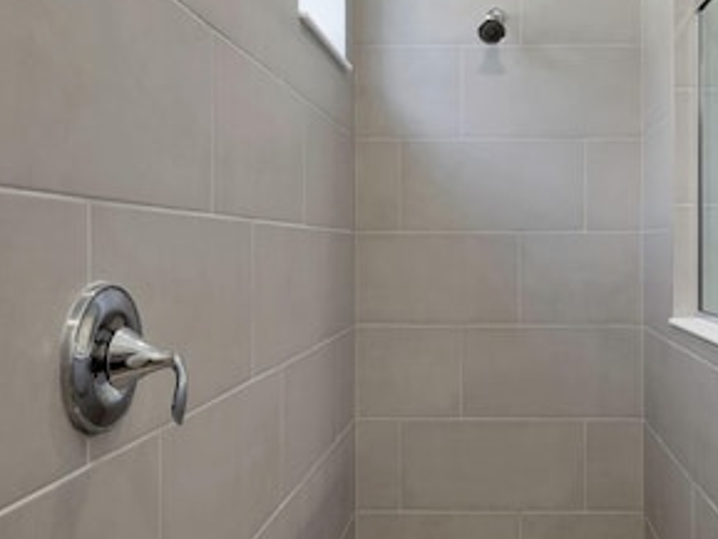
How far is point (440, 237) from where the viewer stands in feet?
7.37

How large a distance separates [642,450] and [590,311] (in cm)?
44

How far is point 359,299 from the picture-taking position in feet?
7.52

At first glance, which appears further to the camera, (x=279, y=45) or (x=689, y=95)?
(x=689, y=95)

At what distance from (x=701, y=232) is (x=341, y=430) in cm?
107

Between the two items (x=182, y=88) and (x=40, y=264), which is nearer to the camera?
(x=40, y=264)

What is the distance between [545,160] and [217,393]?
138 centimetres

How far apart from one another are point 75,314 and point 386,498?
5.51ft

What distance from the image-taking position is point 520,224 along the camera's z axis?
220 centimetres

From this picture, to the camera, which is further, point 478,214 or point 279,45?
point 478,214

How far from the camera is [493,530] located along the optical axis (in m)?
2.23

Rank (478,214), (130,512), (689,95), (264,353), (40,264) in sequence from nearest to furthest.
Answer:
1. (40,264)
2. (130,512)
3. (264,353)
4. (689,95)
5. (478,214)

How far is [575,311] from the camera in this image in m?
2.17

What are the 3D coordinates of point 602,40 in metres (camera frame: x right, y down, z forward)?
(0.72, -0.68, 2.14)

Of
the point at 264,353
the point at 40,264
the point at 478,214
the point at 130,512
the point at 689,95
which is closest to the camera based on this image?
the point at 40,264

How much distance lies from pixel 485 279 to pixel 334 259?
0.50m

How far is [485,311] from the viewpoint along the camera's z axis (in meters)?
2.23

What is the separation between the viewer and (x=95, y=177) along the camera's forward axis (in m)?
0.81

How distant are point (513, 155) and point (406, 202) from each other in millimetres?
347

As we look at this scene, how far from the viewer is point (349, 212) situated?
2190 millimetres

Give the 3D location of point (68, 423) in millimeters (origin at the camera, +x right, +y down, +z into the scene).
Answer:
(-263, 143, 766)

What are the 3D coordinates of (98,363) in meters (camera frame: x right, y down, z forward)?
(-0.24, 0.09, 0.79)

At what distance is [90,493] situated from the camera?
804 millimetres
